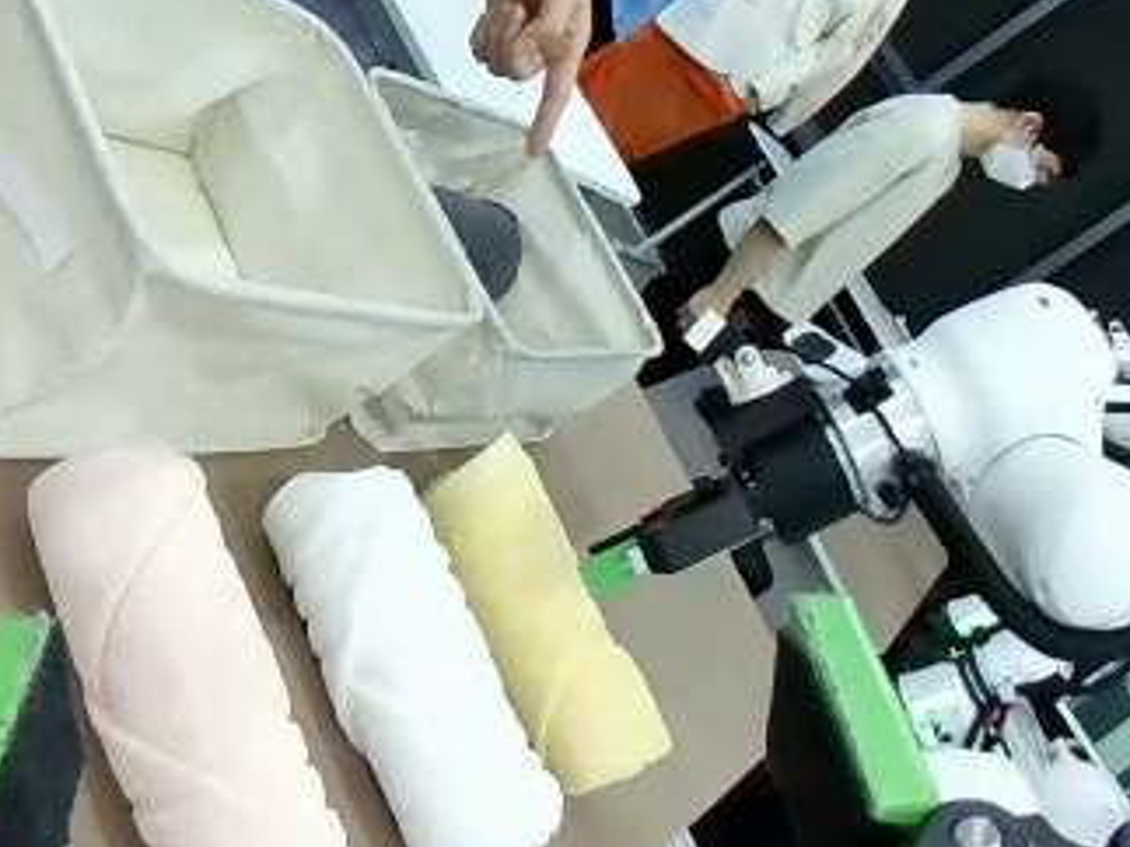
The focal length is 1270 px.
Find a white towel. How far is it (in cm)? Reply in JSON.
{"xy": [421, 701], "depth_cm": 57.0}
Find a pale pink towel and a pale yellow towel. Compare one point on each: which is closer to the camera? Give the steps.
Pale pink towel: pixel (173, 652), depth ≈ 45.9 cm
Pale yellow towel: pixel (585, 701), depth ≈ 69.5 cm
Comparison: 45.9 < 69.5
Closer to the camera: pale pink towel
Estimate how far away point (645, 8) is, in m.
2.15
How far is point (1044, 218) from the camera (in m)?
3.95
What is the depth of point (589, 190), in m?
1.65
